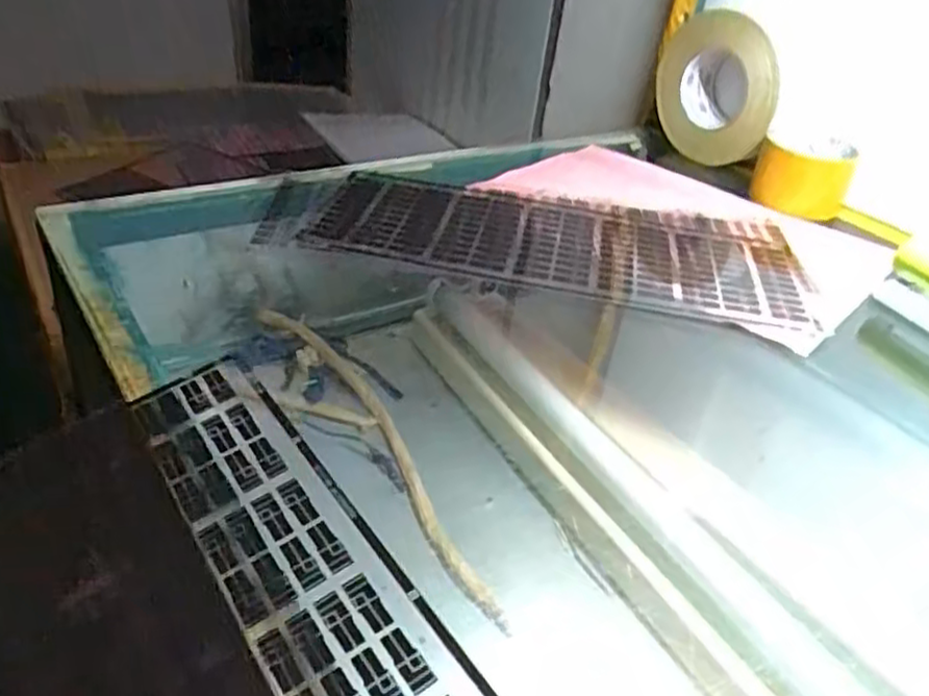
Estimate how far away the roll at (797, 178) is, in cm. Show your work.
Opposite edges: (752, 176), (854, 176)
Real size: about 9.2 cm
Size in pixels = 854 - 752 = 102 px
Focal length: about 750 px
Depth = focal length * real size / size in pixels = 750 * 9.2 / 102 = 67.6 cm
